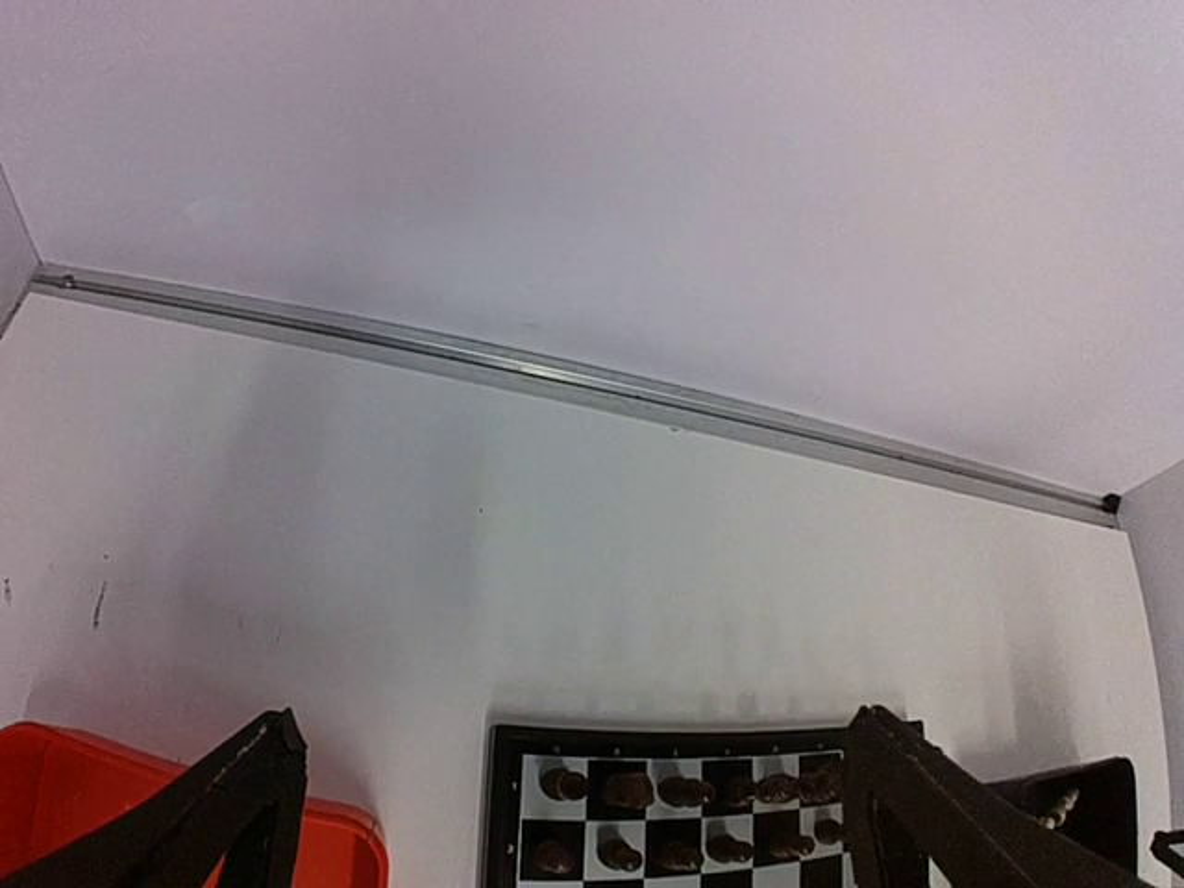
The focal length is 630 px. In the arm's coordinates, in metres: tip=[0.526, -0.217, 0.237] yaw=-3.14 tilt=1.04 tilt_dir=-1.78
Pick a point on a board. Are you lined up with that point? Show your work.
Board: at (524, 818)
Spot straight below the gripper: (421, 769)
Offset right in the image: about 0.049 m
Offset up in the image: about -0.021 m
Image right, in the arm's axes = (cos(yaw), sin(yaw)) = (cos(-3.14), sin(-3.14)) = (-1.000, -0.002)
Image up, in the arm's axes = (-sin(yaw), cos(yaw)) = (0.002, -1.000)
Move = offset right * image right + offset up * image up = 0.049 * (-1.000, -0.002) + (-0.021) * (0.002, -1.000) = (-0.049, 0.021) m
Target = tip + move = (0.526, -0.217) + (-0.049, 0.021) = (0.477, -0.196) m
Distance to move = sqrt((-0.049)^2 + 0.021^2) = 0.053 m
Lined up (within 0.02 m)? 0.053 >= 0.02, so no
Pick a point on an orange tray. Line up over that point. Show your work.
Orange tray: at (343, 855)
Spot straight below the gripper: (421, 769)
Offset right in the image: about -0.036 m
Offset up in the image: about -0.048 m
Image right, in the arm's axes = (cos(yaw), sin(yaw)) = (cos(-3.14), sin(-3.14)) = (-1.000, -0.002)
Image up, in the arm's axes = (-sin(yaw), cos(yaw)) = (0.002, -1.000)
Move = offset right * image right + offset up * image up = -0.036 * (-1.000, -0.002) + (-0.048) * (0.002, -1.000) = (0.036, 0.048) m
Target = tip + move = (0.526, -0.217) + (0.036, 0.048) = (0.562, -0.169) m
Distance to move = sqrt(0.036^2 + 0.048^2) = 0.060 m
Lined up before moving (within 0.02 m)? 0.060 >= 0.02, so no
